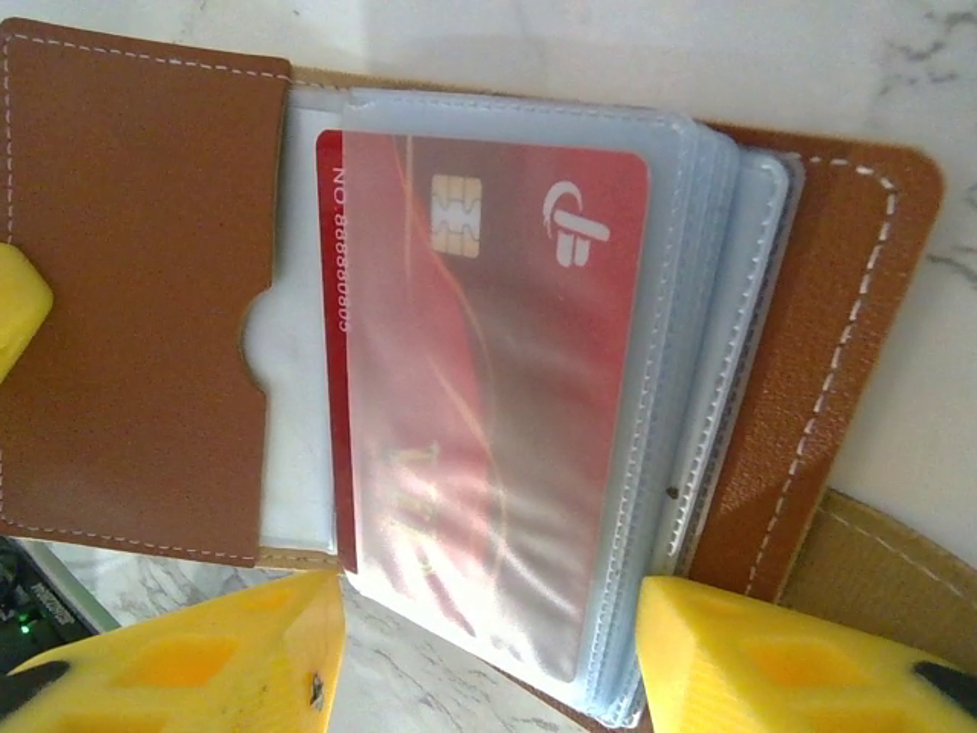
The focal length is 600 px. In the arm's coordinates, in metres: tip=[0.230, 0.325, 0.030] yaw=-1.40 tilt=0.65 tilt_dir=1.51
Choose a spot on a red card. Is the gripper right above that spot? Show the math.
Red card: pixel (489, 384)
Spot straight below the gripper: (514, 584)
Error right in the picture ≈ -0.003 m
Error up in the picture ≈ 0.034 m
Picture right, in the arm's axes = (cos(yaw), sin(yaw)) = (cos(-1.40), sin(-1.40)) = (0.170, -0.985)
Picture up, in the arm's axes = (-sin(yaw), cos(yaw)) = (0.985, 0.170)
Move = error right × picture right + error up × picture up = -0.003 × (0.170, -0.985) + 0.034 × (0.985, 0.170) = (0.033, 0.009) m
Goal = tip + move = (0.230, 0.325) + (0.033, 0.009) = (0.263, 0.334) m
Length of the move = √(0.033² + 0.009²) = 0.034 m
Lined up (within 0.02 m)? 0.034 ≥ 0.02, so no
